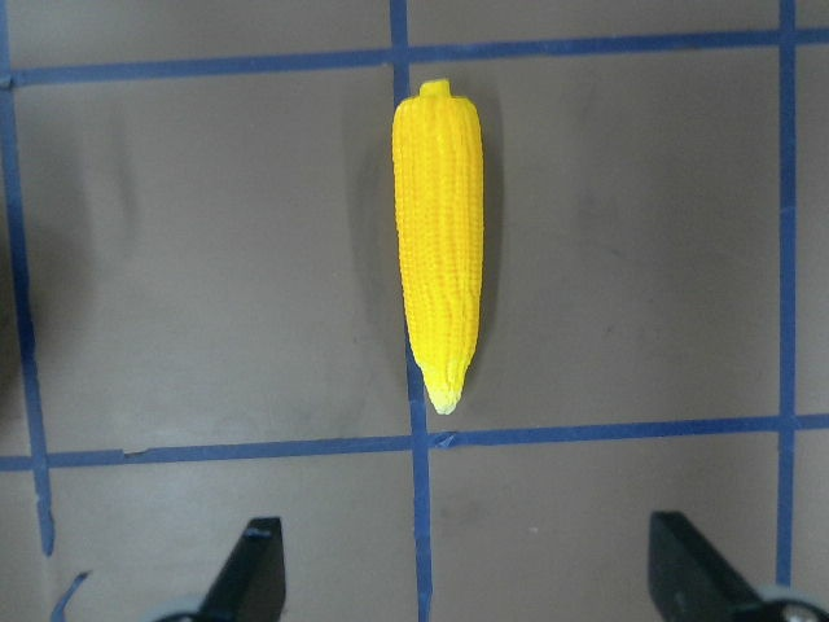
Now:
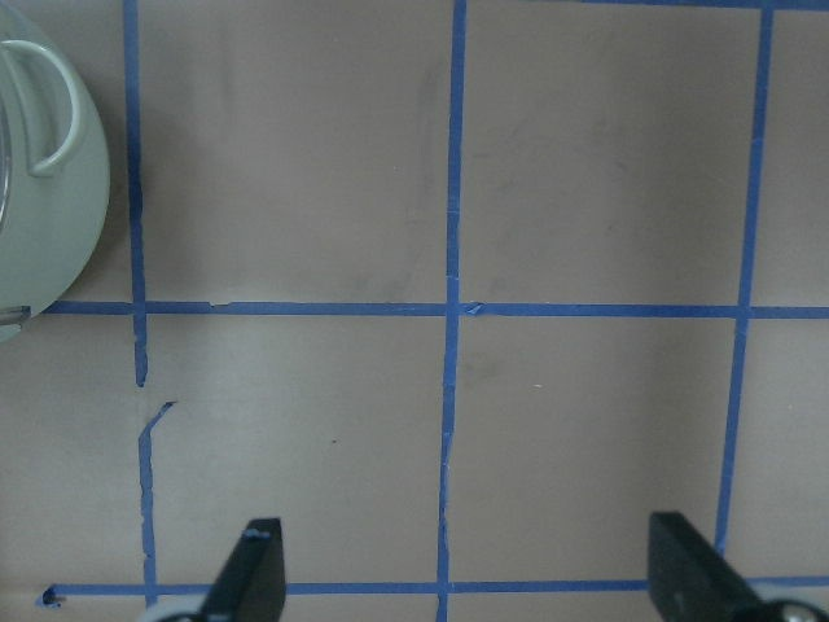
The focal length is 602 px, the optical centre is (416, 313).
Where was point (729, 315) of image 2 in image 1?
[770, 428]
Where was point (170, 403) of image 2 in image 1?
[84, 574]
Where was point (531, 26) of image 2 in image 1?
[492, 92]
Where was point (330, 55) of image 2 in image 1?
[248, 145]
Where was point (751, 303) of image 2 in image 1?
[797, 412]
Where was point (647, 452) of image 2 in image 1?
hidden
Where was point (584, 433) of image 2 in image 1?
[597, 584]
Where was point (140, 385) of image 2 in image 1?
[47, 554]
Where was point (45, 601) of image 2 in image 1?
out of view
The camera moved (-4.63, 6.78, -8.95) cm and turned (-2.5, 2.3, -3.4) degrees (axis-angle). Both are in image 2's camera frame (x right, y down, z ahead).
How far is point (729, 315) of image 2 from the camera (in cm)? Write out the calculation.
Match in image 1: (770, 428)
Lens distortion: small
Without the rotation = (770, 428) rotated by (2.5, -2.3, 3.4) degrees = (729, 418)
Parallax in y = 418 - 315 = 103 px
Pixels from centre = 418 - 313 = 105 px
Depth = (focal length * move down - pixels from centre * move ahead) / parallax = (602 * 6.78 - 105 * (-8.95)) / 103 = (4081.56 - (-939.75)) / 103 = 5021.31 / 103 = 48.8 cm
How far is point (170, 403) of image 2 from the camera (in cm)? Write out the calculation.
Match in image 1: (84, 574)
Lens distortion: small
Without the rotation = (84, 574) rotated by (2.5, -2.3, 3.4) degrees = (43, 528)
Parallax in x = 43 - 170 = -127 px
Pixels from centre = 43 - 416 = -373 px
Depth = (focal length * move right - pixels from centre * move ahead) / parallax = (602 * (-4.63) - (-373) * (-8.95)) / (-127) = (-2787.26 - 3338.35) / (-127) = -6125.61 / (-127) = 48.2 cm
